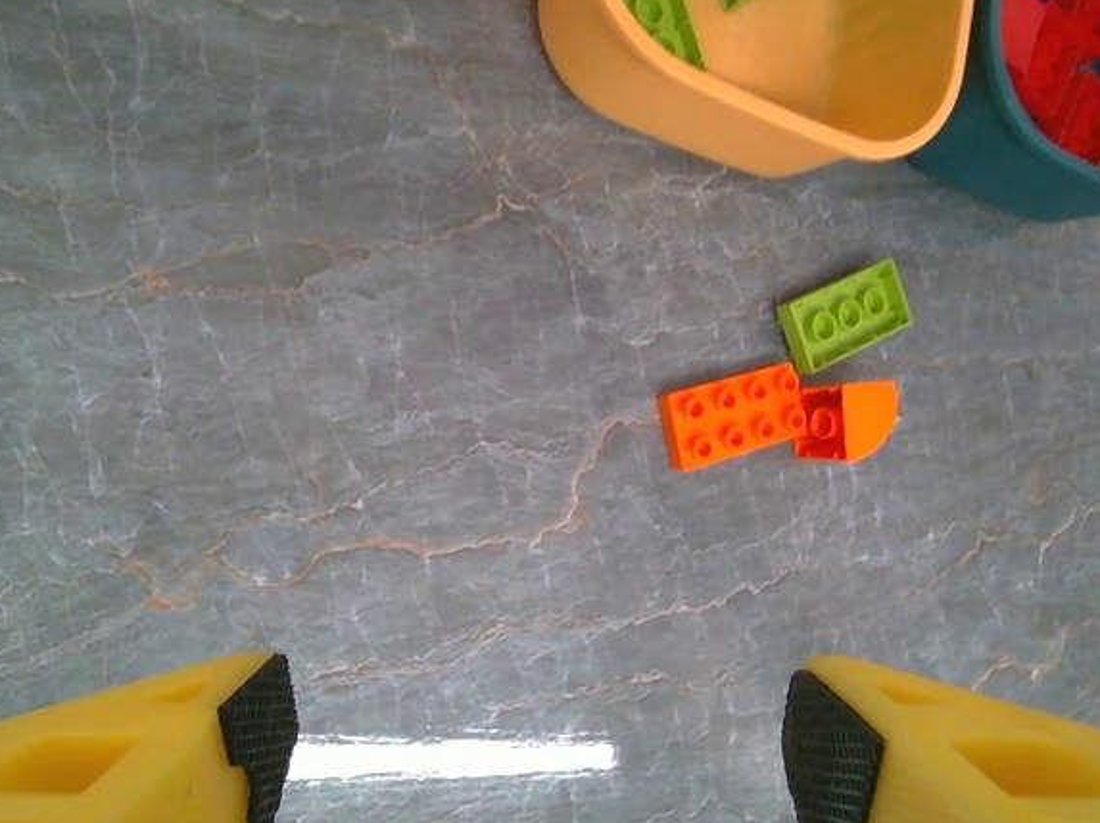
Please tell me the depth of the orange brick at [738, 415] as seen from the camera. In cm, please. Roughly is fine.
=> About 31 centimeters.
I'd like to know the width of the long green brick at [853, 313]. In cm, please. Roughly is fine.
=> About 3 centimeters.
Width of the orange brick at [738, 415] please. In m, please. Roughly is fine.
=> About 0.03 meters.
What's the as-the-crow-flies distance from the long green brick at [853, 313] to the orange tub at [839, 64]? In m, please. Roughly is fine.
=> About 0.11 meters.
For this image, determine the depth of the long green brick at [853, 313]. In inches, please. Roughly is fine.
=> About 13 inches.
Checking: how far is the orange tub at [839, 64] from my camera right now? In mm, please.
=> About 333 millimeters.
